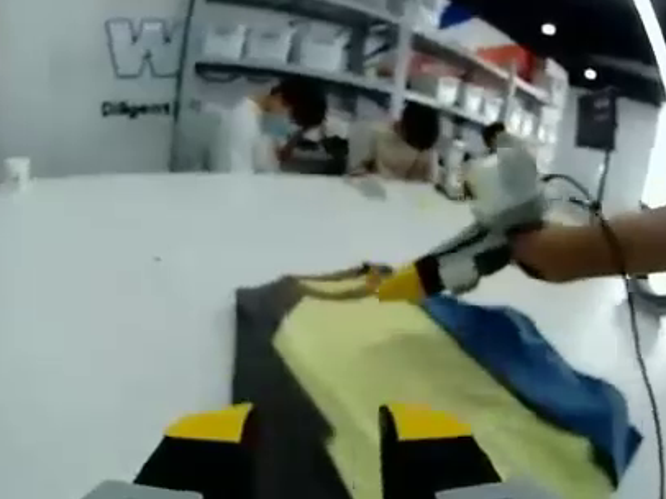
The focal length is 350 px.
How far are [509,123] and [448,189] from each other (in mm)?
2736

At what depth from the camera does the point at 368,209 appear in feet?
2.870

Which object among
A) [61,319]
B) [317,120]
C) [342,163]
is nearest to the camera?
[61,319]

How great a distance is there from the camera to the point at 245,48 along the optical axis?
191.4 centimetres

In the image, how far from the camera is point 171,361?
0.273 meters

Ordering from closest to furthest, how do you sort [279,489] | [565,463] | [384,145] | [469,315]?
[279,489] → [565,463] → [469,315] → [384,145]

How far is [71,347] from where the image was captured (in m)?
0.249

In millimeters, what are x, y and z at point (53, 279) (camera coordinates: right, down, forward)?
(-353, 38, 337)

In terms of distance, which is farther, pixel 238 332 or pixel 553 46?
pixel 553 46

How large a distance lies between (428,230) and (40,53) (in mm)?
2643

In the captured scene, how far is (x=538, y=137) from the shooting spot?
12.426ft

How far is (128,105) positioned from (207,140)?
116.6 cm

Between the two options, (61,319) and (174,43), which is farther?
(174,43)

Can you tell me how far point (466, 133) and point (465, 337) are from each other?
3.854 meters

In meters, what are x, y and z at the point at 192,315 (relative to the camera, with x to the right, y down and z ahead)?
(-0.148, 0.070, 0.343)

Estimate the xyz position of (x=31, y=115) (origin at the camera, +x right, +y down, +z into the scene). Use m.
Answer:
(-2.055, -0.945, 1.597)

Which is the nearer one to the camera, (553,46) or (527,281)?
(527,281)

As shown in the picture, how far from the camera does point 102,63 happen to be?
5.976ft

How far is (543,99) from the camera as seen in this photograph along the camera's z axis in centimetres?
354.7

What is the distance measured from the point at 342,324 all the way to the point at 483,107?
3.388 meters

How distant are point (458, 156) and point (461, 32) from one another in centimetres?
162.5

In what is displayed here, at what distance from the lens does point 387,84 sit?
2359 mm

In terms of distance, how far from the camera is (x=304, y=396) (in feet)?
0.853
